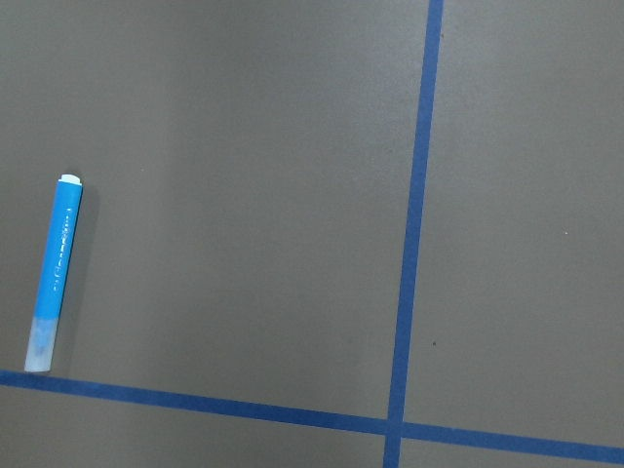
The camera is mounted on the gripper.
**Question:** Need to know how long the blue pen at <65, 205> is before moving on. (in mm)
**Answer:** 137 mm

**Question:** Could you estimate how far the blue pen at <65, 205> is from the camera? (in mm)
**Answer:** 313 mm

